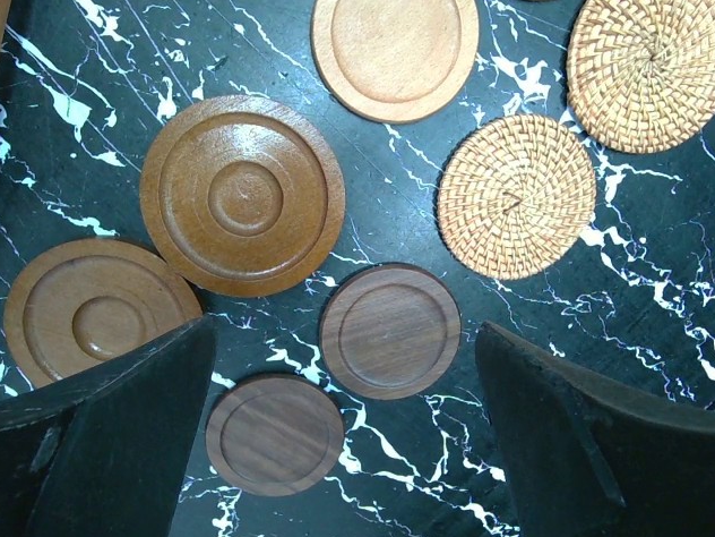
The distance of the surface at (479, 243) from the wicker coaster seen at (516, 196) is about 3.5 cm.
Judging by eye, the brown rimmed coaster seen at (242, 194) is 24.3 cm from the camera.
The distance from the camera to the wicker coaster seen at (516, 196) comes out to 26.5 cm.
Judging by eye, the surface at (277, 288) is 25.4 cm from the camera.
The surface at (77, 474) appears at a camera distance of 7.4 cm.
